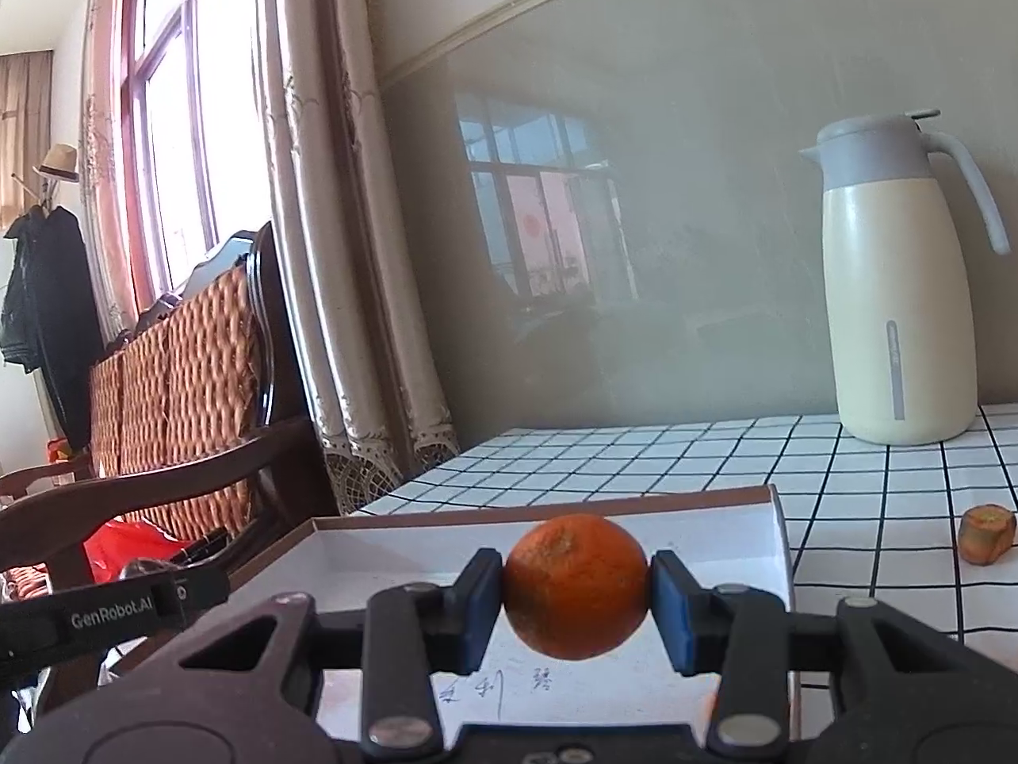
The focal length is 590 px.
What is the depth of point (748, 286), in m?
0.576
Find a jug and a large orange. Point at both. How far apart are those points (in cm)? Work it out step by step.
Jug: pixel (897, 293), depth ~ 39.6 cm
Large orange: pixel (575, 577), depth ~ 12.2 cm
Difference in the image plane ~ 27.5 cm
Depth difference = 39.6 - 12.2 = 27.4 cm
Distance = sqrt(difference in the image plane**2 + depth difference**2) = sqrt(27.5**2 + 27.4**2) = 38.8 cm
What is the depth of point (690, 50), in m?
0.527
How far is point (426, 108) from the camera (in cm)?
71.6
